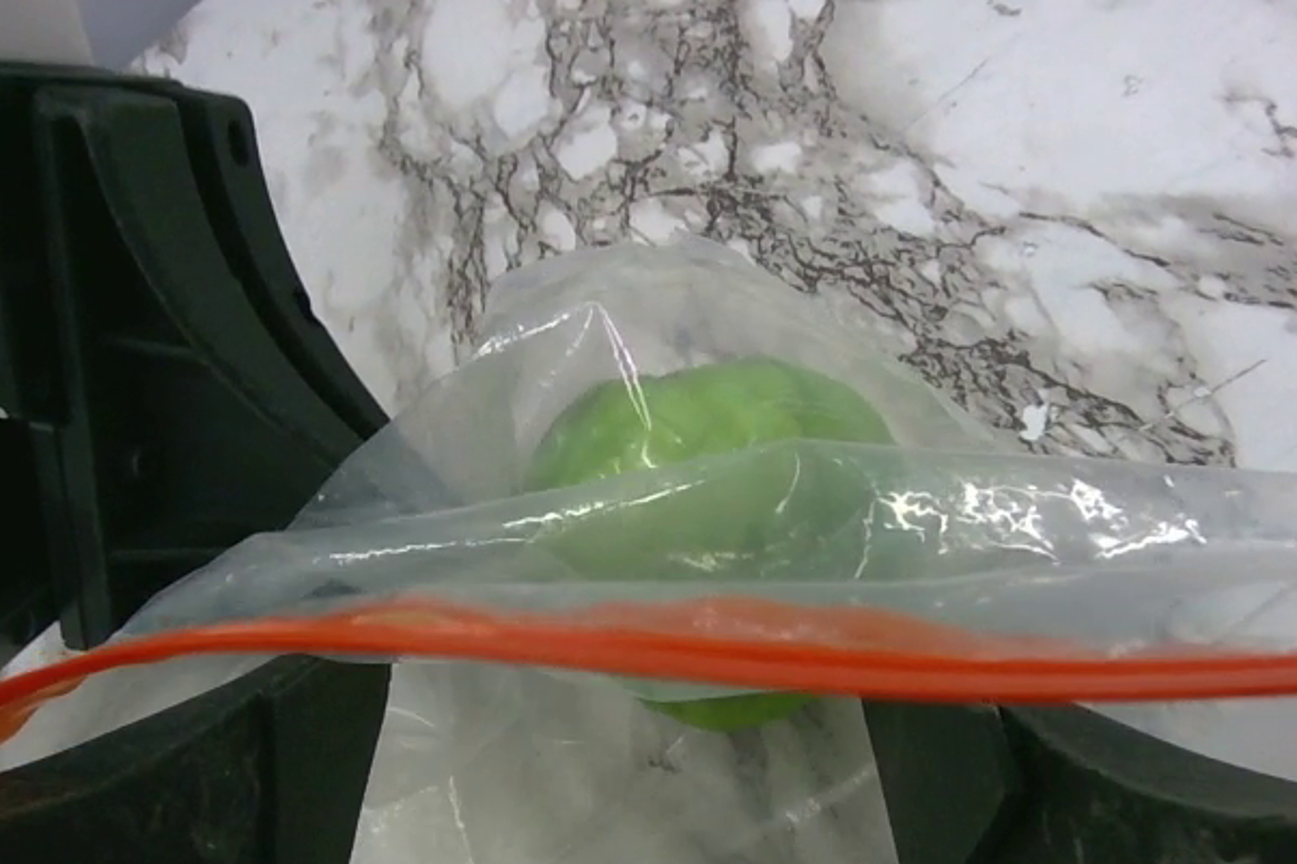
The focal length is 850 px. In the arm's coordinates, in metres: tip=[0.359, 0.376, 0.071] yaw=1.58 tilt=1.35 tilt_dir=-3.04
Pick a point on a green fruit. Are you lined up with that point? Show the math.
Green fruit: pixel (692, 419)
Where the gripper would land if it went straight down: (716, 694)
Error right in the picture ≈ 0.017 m (as if seen from straight overhead; perspective puts the point's pixel left of the landing spot)
Error up in the picture ≈ 0.034 m
Picture right, in the arm's axes = (cos(yaw), sin(yaw)) = (cos(1.58), sin(1.58)) = (-0.009, 1.000)
Picture up, in the arm's axes = (-sin(yaw), cos(yaw)) = (-1.000, -0.009)
Move = error right × picture right + error up × picture up = 0.017 × (-0.009, 1.000) + 0.034 × (-1.000, -0.009) = (-0.034, 0.017) m
New position = tip + move = (0.359, 0.376) + (-0.034, 0.017) = (0.325, 0.393) m
Length of the move = √((-0.034)² + 0.017²) = 0.038 m
Lined up (within 0.02 m)? 0.038 ≥ 0.02, so no
